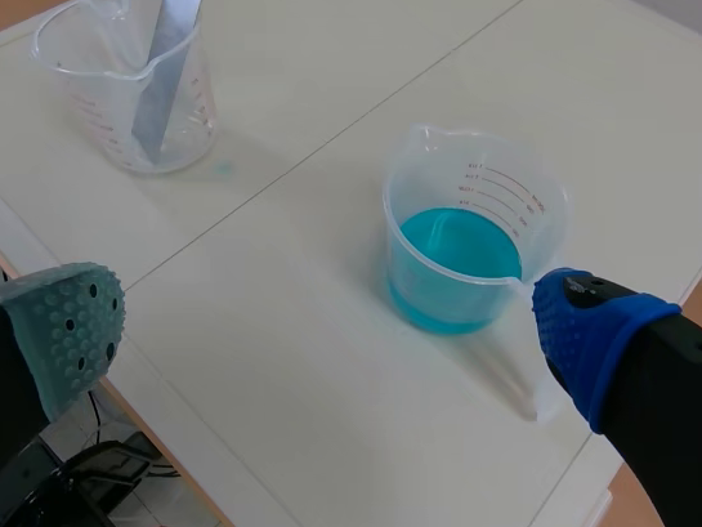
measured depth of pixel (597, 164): 36.5 centimetres
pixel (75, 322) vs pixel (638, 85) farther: Pixel (638, 85)
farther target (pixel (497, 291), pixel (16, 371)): Pixel (497, 291)
